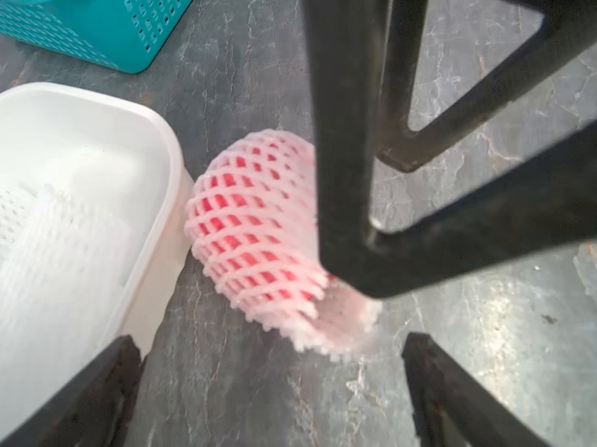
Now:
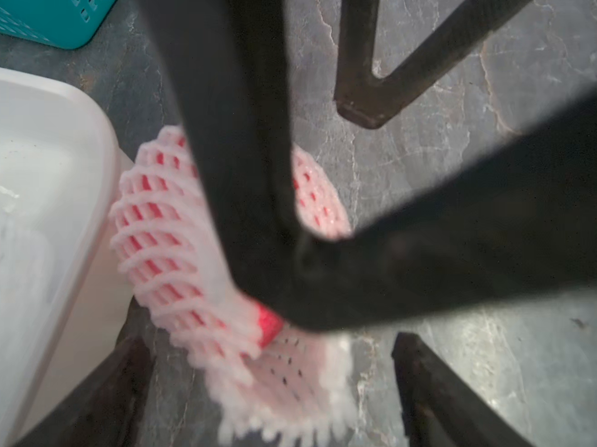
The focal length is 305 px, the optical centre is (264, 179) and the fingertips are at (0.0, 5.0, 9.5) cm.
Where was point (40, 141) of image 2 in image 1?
[112, 147]
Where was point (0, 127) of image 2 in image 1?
[83, 135]
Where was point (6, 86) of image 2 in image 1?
[98, 107]
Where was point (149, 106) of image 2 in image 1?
[195, 122]
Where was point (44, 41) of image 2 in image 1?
[113, 67]
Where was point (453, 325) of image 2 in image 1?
[440, 314]
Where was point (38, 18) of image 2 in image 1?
[113, 49]
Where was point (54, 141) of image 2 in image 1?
[127, 149]
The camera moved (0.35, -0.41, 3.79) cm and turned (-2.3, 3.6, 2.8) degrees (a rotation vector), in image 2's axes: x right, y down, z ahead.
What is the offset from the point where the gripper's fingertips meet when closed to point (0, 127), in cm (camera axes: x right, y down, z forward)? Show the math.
In image 1: (83, 135)
Lens distortion: small
Corrected for the turn = (83, 135) rotated by (2.3, -3.6, -2.8) degrees = (52, 130)
Parallax in x = 52 - 0 = 52 px
Pixels from centre = 52 - 264 = -212 px
Depth = (focal length × move right - pixels from centre × move ahead) / parallax = (305 × 0.35 - (-212) × 3.79) / 52 = (106.75 - (-803.48)) / 52 = 910.23 / 52 = 17.5 cm
Right of the camera ≈ -15.2 cm
Down from the camera ≈ -2.8 cm
Offset = (right, down, depth) - fingertips = (-15.2, -2.8, 17.5) - (0.0, 5.0, 9.5) = (-15.2, -7.8, 8.0) cm
Between the fingers? no
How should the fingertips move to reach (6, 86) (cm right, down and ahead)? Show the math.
In image 1: (98, 107)
Lens distortion: small
Corrected for the turn = (98, 107) rotated by (2.3, -3.6, -2.8) degrees = (67, 100)
Parallax in x = 67 - 6 = 61 px
Pixels from centre = 67 - 264 = -197 px
Depth = (focal length × move right - pixels from centre × move ahead) / parallax = (305 × 0.35 - (-197) × 3.79) / 61 = (106.75 - (-746.63)) / 61 = 853.38 / 61 = 14.0 cm
Right of the camera ≈ -11.9 cm
Down from the camera ≈ -4.0 cm
Offset = (right, down, depth) - fingertips = (-11.9, -4.0, 14.0) - (0.0, 5.0, 9.5) = (-11.9, -9.0, 4.5) cm
Between the fingers? no
